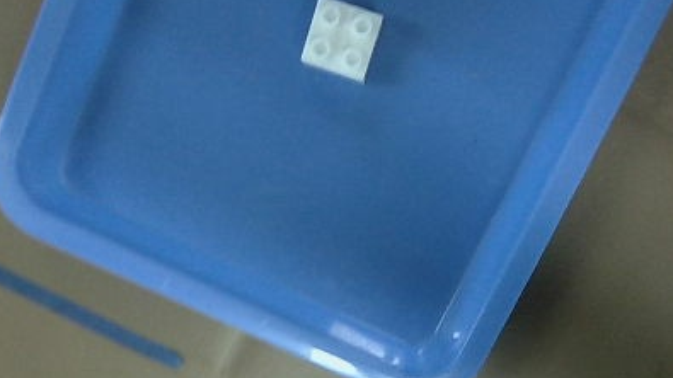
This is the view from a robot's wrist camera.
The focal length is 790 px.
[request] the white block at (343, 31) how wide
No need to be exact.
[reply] 0.03 meters
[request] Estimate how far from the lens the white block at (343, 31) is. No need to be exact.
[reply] 0.38 meters
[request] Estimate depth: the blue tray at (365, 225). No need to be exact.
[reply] 0.42 meters
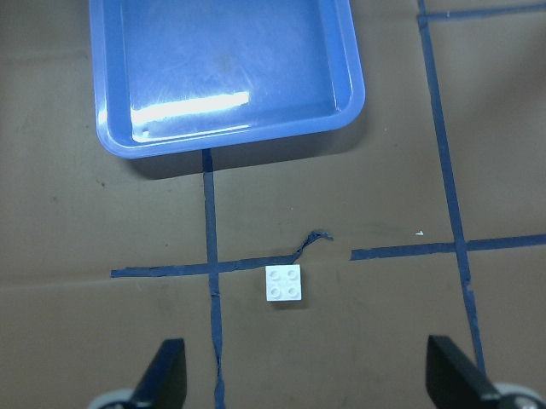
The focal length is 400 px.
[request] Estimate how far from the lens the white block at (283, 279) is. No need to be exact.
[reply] 0.36 meters
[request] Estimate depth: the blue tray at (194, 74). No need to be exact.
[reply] 0.42 meters
